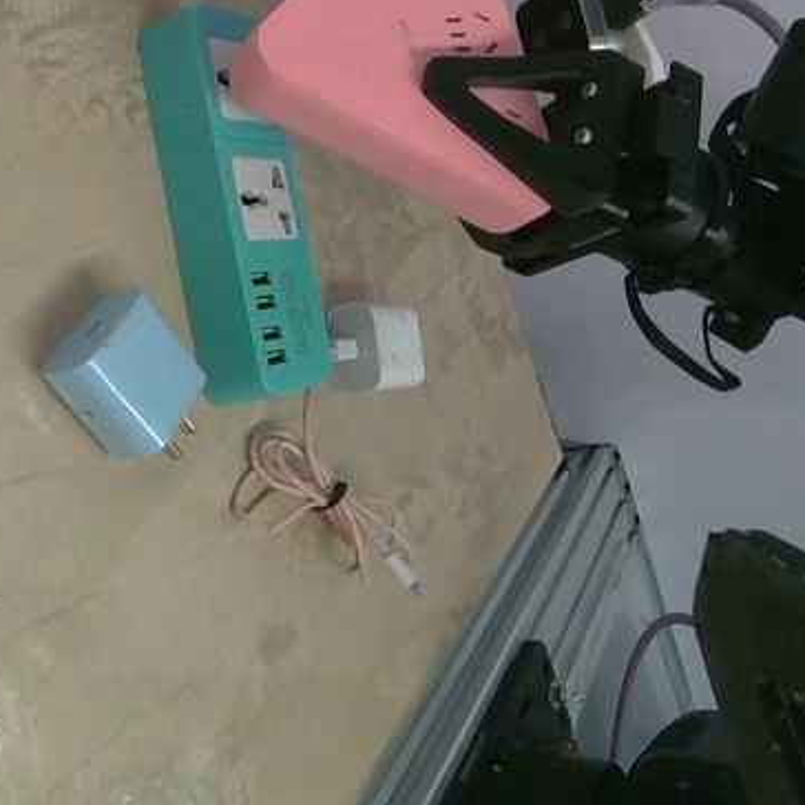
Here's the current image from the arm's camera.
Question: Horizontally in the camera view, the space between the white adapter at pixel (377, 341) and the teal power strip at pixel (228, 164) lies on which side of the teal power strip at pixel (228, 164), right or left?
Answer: Right

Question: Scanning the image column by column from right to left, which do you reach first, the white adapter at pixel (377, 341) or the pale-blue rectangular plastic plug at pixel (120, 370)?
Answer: The white adapter

